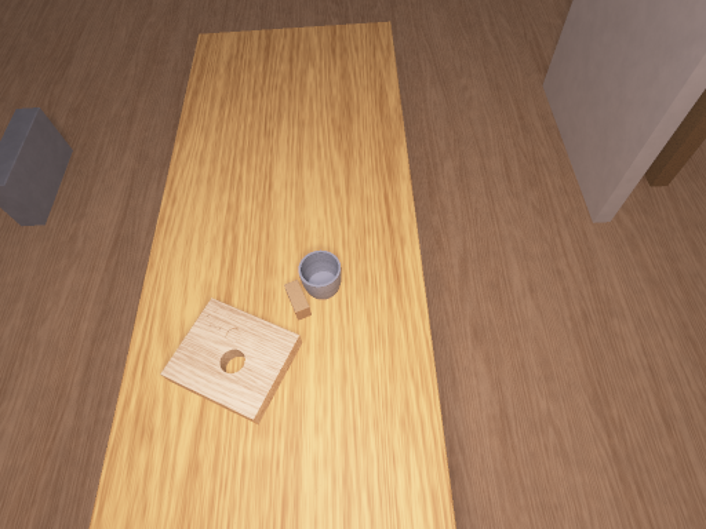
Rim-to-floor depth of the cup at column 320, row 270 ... 6.5 cm
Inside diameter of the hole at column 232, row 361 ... 4.5 cm
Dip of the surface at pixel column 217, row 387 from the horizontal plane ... 0°
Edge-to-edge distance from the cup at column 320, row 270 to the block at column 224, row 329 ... 8.8 cm
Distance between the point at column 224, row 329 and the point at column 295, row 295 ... 14.7 cm
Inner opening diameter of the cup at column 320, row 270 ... 7.3 cm
